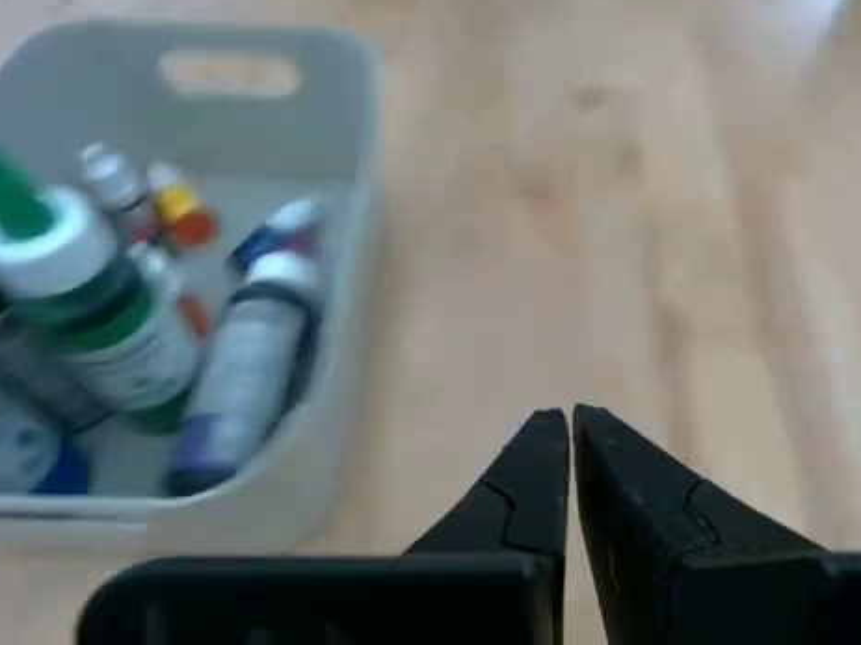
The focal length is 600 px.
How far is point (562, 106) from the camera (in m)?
0.35
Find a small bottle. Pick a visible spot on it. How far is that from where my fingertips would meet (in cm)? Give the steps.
Where the fingertips would meet: at (564, 422), depth ~ 11.0 cm
Small bottle: at (270, 320), depth ~ 21.6 cm
Ahead = object depth - fingertip depth = 21.6 - 11.0 = 10.6 cm
Right of the fingertips ~ -9.5 cm
Down from the fingertips ~ -1.8 cm
Distance = sqrt(ahead**2 + right**2 + down**2) = sqrt(10.6**2 + (-9.5)**2 + (-1.8)**2) = 14.3 cm
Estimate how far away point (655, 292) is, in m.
0.28
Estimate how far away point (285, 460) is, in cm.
15.1
